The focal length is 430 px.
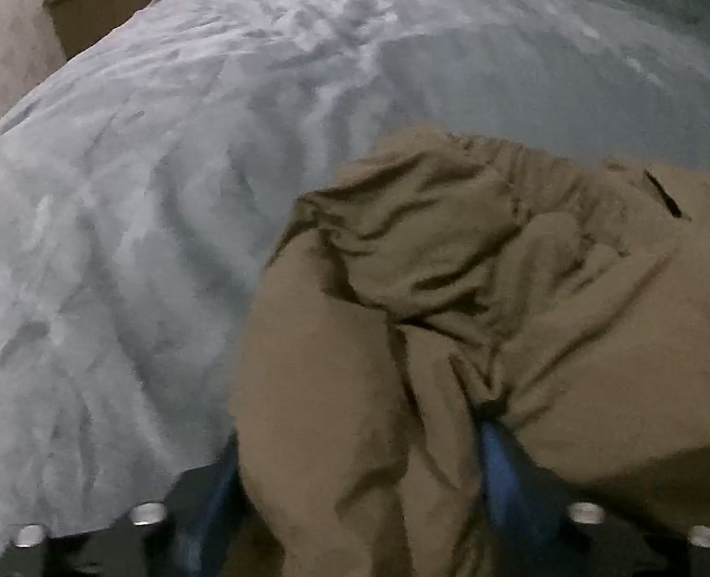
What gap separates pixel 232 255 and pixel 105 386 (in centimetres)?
12.0

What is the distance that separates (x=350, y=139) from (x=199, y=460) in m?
0.29

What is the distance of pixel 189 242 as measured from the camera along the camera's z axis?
0.946ft

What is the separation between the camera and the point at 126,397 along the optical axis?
0.21 meters

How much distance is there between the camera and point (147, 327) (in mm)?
243

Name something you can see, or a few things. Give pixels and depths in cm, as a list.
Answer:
- grey bedspread [120,240]: 29.2 cm

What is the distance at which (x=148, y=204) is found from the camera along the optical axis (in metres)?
0.32

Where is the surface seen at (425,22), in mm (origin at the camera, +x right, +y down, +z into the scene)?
(109, -427, 580)

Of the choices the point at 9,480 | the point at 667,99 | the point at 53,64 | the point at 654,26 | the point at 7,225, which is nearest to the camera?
the point at 9,480

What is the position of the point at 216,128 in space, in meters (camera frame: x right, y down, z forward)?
(-0.134, -0.157, 0.381)

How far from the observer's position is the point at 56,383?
197mm

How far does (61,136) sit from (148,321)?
354mm

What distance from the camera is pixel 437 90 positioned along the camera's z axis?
1.397 ft

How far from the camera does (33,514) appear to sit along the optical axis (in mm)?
146

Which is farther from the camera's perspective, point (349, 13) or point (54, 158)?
point (349, 13)

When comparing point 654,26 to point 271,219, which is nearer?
point 271,219

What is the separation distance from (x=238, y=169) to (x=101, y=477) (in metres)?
0.26

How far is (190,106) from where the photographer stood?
1.365ft
